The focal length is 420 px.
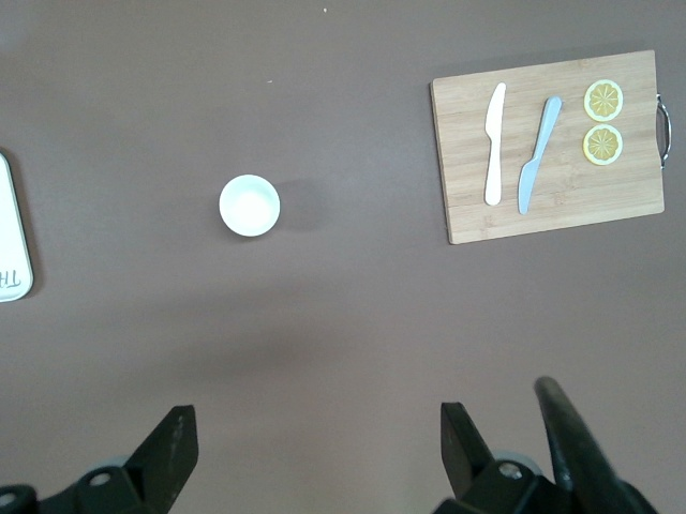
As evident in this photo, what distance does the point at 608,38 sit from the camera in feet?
1.958

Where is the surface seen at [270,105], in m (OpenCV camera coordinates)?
(-0.106, -0.218, 0.587)

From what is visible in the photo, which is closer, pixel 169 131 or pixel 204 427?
pixel 169 131

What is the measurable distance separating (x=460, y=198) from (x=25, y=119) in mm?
625

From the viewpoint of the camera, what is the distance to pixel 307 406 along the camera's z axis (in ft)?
2.075

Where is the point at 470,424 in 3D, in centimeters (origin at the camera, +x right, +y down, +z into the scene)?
(3.9, 5.2, 12.8)

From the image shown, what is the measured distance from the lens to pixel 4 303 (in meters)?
0.599

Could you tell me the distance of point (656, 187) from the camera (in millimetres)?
612

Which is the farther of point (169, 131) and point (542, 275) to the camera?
point (542, 275)

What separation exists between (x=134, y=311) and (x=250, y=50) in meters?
0.411

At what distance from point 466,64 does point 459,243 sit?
10.13 inches

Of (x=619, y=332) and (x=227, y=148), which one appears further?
(x=619, y=332)

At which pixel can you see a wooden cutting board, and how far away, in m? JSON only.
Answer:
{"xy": [546, 150], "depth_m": 0.597}

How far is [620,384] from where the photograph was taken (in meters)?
0.651

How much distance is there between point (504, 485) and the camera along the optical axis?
0.098 meters

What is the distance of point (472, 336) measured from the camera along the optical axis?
2.075 feet

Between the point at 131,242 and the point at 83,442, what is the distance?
12.45 inches

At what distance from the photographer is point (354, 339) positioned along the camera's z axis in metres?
0.626
